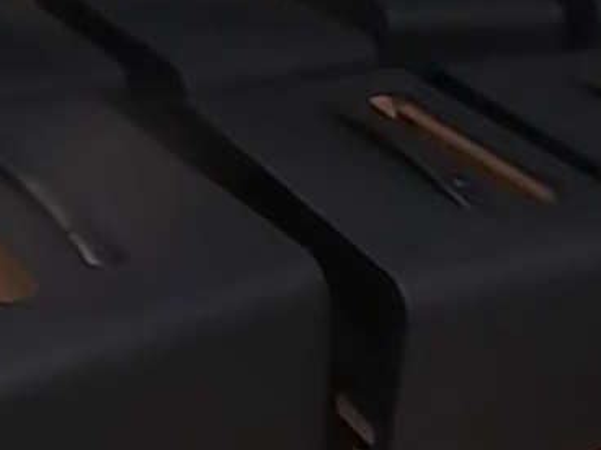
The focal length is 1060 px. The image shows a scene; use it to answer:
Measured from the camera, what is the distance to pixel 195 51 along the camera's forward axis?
131.4 cm

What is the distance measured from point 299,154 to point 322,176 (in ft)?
0.138

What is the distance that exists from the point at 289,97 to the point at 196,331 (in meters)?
0.507

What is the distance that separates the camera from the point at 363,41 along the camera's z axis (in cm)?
124.3

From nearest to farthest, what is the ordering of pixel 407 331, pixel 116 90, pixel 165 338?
pixel 165 338 → pixel 407 331 → pixel 116 90

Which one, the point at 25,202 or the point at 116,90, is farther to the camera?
the point at 116,90

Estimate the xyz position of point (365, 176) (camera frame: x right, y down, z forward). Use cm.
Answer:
(6.1, -4.5, 100.2)

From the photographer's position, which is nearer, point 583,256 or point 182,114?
point 583,256

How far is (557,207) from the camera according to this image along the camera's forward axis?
32.85 inches

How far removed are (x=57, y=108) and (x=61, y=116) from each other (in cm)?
2.0

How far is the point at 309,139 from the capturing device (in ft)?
3.472

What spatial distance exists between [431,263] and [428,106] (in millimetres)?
315

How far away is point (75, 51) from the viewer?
119.0 cm

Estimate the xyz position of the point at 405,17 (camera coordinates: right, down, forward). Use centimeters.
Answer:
(13.2, -26.1, 133.9)

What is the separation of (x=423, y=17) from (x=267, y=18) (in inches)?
7.92

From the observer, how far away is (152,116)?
101.0cm

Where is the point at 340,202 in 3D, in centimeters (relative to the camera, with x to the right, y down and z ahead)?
(3.7, -2.0, 98.9)

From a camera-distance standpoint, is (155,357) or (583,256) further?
(583,256)

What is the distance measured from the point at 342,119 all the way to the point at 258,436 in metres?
0.371

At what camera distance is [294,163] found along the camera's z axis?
3.395 feet

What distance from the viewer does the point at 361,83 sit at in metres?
1.164

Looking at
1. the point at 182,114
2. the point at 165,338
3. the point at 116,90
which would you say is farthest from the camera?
the point at 116,90

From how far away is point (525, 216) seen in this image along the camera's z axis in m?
0.830
